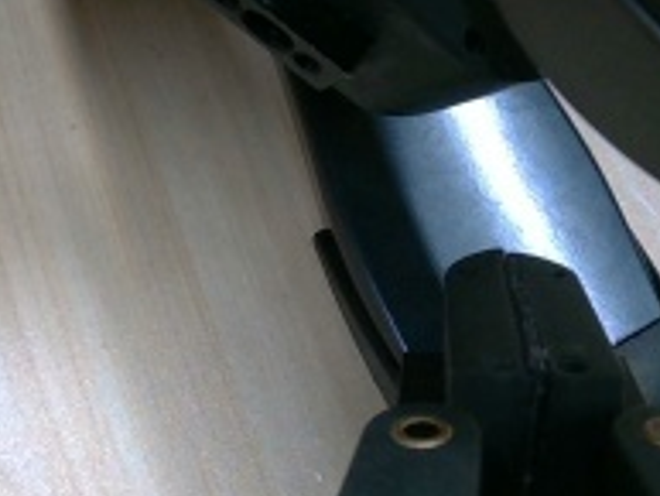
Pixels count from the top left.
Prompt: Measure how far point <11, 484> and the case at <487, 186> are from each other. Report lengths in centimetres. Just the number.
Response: 8.7

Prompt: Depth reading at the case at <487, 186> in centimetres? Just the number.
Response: 12.2

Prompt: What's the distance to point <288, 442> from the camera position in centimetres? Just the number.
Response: 12.1

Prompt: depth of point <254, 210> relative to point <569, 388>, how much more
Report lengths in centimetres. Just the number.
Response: 7.8

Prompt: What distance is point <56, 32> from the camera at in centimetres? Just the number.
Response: 15.1

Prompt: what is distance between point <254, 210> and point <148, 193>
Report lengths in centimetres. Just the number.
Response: 1.9

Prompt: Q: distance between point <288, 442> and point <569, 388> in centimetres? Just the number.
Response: 7.0

